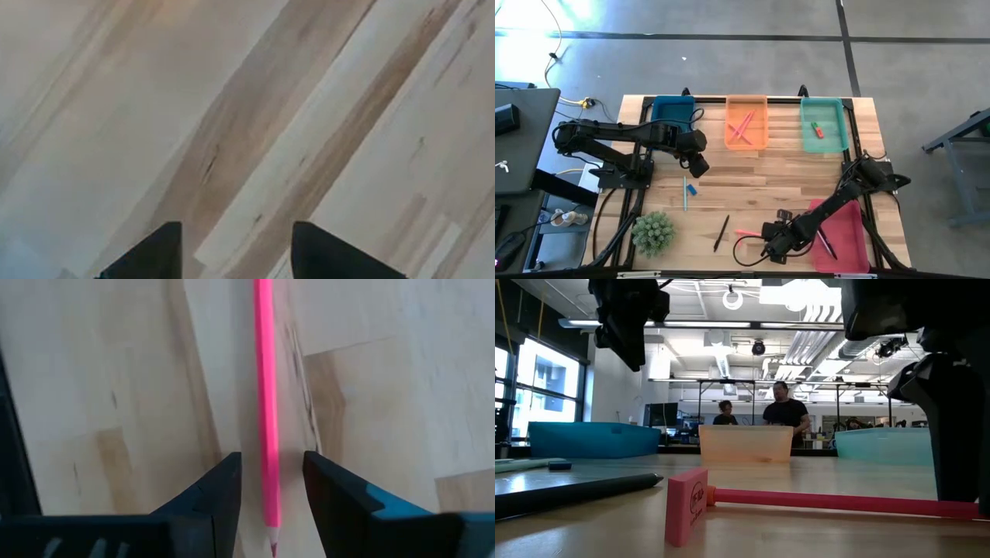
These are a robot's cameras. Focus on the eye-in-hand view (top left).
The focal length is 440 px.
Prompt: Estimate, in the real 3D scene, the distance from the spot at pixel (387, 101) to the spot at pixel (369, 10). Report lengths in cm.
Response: 5.8 cm

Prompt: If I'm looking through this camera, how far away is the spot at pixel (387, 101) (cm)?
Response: 28.7 cm

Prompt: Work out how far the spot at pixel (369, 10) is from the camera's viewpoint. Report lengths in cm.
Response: 28.9 cm

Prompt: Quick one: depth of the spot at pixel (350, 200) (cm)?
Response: 27.8 cm

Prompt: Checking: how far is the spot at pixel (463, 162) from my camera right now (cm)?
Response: 29.6 cm

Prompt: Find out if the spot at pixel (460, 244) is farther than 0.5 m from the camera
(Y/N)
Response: N

